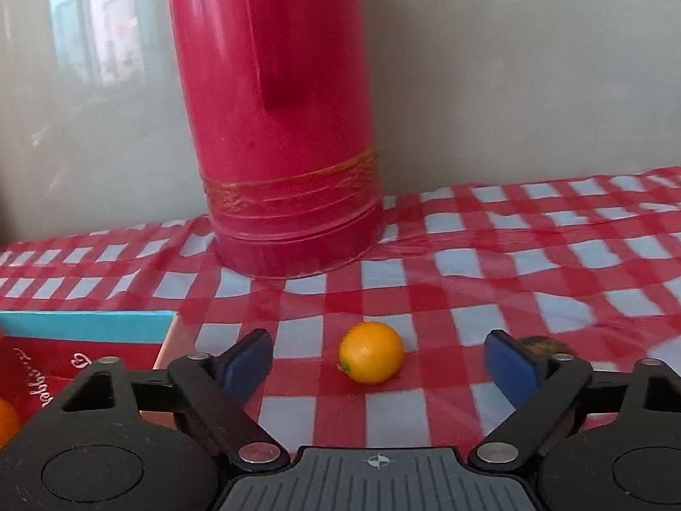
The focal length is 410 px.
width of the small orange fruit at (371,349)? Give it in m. My estimate is 0.032m.
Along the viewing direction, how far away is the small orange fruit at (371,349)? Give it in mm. Close to 191mm.
